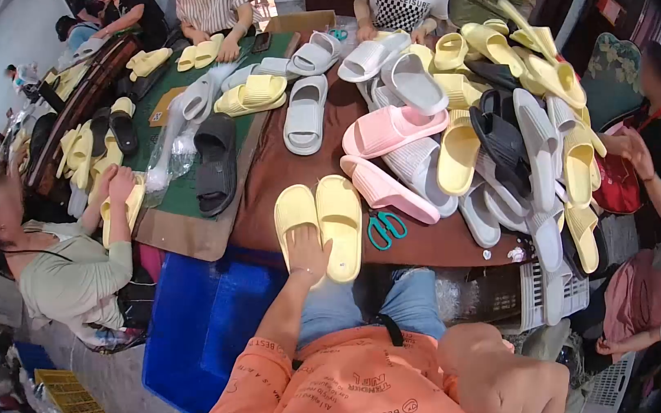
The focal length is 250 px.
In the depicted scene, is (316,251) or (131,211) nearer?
(316,251)

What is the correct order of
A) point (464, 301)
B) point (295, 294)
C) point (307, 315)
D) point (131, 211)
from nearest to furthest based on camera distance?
point (295, 294) → point (307, 315) → point (131, 211) → point (464, 301)

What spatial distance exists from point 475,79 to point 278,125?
0.62 m

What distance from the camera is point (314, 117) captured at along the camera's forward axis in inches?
26.45

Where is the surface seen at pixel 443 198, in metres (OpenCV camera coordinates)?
(0.282, -0.018, 0.583)

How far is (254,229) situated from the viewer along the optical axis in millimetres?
593

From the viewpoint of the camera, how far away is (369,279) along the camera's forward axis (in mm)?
1046

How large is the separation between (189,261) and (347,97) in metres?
0.77

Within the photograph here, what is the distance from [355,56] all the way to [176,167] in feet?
2.07

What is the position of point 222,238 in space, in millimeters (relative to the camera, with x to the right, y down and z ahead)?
(-270, 80, 587)

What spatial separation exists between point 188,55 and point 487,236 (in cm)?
136.7

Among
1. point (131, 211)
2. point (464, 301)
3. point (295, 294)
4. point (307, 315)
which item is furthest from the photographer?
point (464, 301)

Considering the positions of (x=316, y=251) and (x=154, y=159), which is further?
(x=154, y=159)

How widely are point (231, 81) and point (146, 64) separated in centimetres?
65.4

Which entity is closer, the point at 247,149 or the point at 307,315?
the point at 307,315

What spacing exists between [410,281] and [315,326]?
27.6 centimetres

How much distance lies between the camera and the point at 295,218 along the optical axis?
574mm

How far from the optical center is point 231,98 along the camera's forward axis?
0.70 m

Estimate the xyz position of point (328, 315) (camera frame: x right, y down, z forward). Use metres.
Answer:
(-0.003, 0.230, 0.500)

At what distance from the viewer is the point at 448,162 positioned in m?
0.52

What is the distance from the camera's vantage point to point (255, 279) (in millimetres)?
995

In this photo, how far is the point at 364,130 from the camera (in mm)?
545

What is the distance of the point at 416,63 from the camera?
22.40 inches
